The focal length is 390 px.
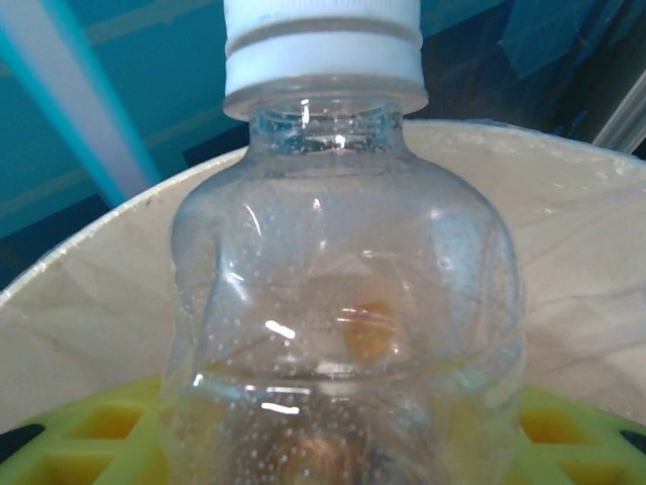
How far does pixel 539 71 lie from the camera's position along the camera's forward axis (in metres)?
0.258

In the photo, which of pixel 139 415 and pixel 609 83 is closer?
pixel 139 415

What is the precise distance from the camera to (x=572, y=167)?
12.8cm

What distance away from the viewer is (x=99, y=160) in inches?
4.67

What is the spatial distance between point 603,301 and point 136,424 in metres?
0.172

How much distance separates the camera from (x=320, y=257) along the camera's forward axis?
7.4 centimetres

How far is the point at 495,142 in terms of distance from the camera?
13.0cm

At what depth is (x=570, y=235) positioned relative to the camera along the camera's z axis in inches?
5.83

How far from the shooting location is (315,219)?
7.7 centimetres

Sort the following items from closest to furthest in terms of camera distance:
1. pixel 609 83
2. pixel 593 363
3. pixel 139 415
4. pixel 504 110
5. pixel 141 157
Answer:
pixel 139 415 < pixel 141 157 < pixel 593 363 < pixel 504 110 < pixel 609 83

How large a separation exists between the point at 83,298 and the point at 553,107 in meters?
0.356

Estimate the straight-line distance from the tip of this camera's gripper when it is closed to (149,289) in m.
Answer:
0.072

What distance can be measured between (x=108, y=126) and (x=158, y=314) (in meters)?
0.066

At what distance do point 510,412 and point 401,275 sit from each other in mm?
31

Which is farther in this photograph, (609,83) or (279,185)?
(609,83)

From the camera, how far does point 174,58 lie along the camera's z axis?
0.364 ft

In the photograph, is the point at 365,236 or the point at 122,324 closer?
the point at 365,236

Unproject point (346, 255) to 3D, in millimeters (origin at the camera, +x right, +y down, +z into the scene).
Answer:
(5, 3, 75)

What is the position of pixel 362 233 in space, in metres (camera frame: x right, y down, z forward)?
(0.008, -0.002, 0.077)

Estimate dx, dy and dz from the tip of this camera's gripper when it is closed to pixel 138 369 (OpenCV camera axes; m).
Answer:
(-0.070, 0.013, 0.053)

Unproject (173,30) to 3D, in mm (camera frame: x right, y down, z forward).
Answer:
(-41, -57, 106)

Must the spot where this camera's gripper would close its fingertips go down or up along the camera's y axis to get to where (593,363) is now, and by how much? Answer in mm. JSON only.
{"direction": "down", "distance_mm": 20}

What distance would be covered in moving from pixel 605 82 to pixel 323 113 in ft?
1.282

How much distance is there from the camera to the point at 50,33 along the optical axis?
3.55 inches

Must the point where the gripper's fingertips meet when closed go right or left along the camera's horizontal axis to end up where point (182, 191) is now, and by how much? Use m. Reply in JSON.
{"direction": "left", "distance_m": 0.044}

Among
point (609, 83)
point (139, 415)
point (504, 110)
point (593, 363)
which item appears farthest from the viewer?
point (609, 83)
